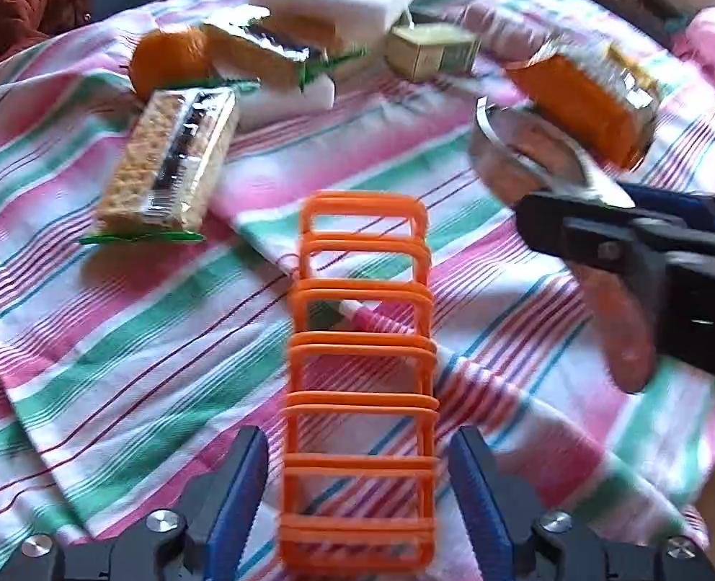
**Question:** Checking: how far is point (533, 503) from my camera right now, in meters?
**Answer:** The camera is 0.080 meters from point (533, 503).

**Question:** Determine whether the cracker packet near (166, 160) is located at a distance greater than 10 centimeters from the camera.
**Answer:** yes

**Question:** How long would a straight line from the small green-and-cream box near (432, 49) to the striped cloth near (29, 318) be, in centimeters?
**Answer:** 28.4 centimeters

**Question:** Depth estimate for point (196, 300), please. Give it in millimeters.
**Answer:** It's roughly 167 millimeters from the lens.

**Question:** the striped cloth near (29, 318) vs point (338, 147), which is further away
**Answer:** Point (338, 147) lies farther out.

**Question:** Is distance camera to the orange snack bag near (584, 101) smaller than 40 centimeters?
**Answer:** yes

